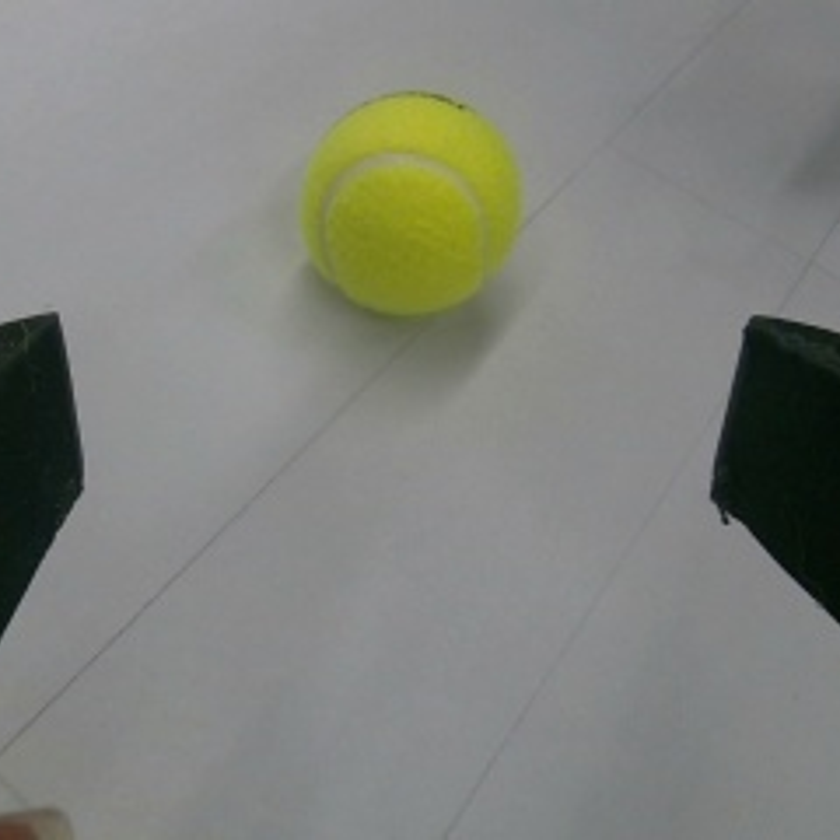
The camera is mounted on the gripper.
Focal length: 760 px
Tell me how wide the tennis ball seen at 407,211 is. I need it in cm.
6.4 cm
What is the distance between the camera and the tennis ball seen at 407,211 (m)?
0.207 m
